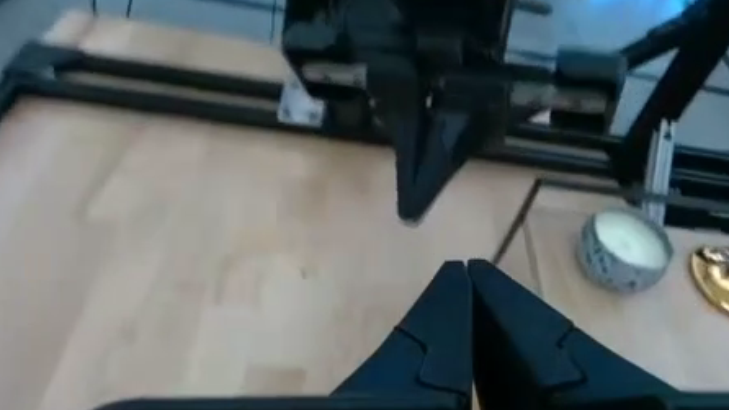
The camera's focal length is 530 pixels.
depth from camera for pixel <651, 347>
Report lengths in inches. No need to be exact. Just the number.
13
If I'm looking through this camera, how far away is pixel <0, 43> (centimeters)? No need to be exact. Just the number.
200
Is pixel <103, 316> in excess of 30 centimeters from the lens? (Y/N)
Y
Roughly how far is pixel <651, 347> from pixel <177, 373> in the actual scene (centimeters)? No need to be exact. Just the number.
36
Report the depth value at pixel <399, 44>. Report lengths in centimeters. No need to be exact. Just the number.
27
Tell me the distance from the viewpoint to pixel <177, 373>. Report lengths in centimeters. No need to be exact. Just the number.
44
